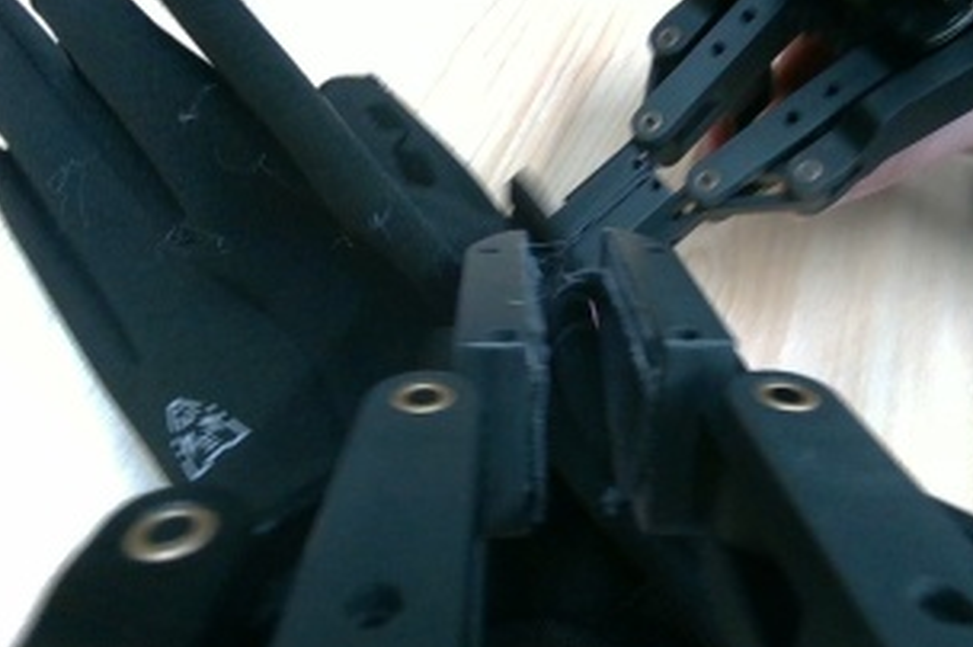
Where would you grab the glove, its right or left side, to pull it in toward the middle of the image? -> right
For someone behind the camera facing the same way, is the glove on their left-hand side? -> yes
